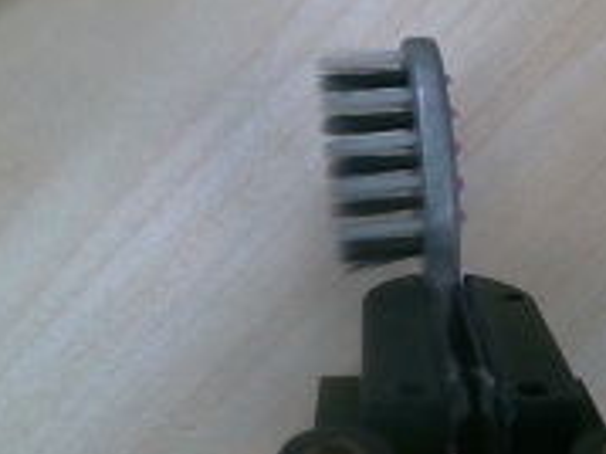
Range to the spot at x=242, y=49 (inches)? Round it. Don't use digits. five inches
I need to know which of the spot at x=441, y=83 and the spot at x=556, y=150 is farther from the camera. the spot at x=556, y=150
Estimate depth: the spot at x=140, y=428. In inches, please. Round it. Don't use digits. five inches
